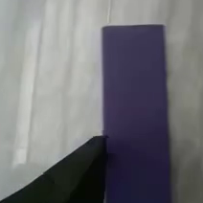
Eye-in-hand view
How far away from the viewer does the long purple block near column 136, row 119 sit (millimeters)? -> About 129mm.
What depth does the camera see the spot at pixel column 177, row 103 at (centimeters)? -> About 13.0cm.
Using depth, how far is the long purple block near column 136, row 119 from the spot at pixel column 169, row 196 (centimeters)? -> About 3.4cm.
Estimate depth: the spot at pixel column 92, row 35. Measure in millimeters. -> About 137mm.
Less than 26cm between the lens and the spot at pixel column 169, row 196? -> Yes.
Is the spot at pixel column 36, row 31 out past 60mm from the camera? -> Yes.
